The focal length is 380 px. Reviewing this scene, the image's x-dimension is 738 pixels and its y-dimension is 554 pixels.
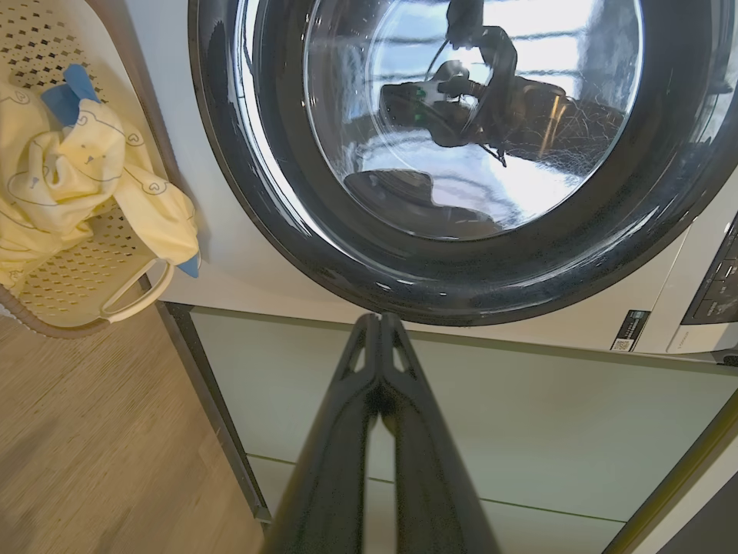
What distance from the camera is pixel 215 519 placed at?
864 mm

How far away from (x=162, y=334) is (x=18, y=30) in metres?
0.474

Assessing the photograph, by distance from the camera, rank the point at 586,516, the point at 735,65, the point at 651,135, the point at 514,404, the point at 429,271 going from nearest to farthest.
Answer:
the point at 735,65
the point at 651,135
the point at 429,271
the point at 514,404
the point at 586,516

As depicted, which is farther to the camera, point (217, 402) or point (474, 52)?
point (217, 402)

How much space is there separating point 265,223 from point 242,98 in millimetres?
128

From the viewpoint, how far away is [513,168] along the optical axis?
37.3 centimetres

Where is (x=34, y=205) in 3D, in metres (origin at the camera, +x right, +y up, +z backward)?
(-0.282, 0.060, -0.312)

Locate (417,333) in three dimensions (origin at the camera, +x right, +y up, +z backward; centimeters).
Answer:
(6.6, -7.8, -51.2)

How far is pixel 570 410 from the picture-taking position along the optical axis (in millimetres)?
522

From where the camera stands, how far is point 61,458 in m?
0.499

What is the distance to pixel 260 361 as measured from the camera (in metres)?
0.630

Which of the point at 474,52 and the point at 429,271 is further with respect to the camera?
the point at 429,271

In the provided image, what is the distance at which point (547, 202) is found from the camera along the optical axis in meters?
0.376

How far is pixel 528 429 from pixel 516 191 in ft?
1.255

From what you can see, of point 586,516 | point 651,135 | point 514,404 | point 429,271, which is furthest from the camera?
point 586,516

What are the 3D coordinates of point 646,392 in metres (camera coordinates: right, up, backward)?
(0.359, -0.149, -0.469)

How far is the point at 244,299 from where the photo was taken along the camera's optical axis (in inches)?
21.92

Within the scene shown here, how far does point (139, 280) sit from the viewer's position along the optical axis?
591 millimetres

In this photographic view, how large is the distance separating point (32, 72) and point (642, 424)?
0.826 metres

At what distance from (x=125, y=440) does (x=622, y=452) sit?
77.2 centimetres

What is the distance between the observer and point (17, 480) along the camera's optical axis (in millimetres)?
444

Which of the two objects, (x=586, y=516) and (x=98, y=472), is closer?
(x=98, y=472)

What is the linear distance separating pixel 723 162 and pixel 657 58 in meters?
0.102
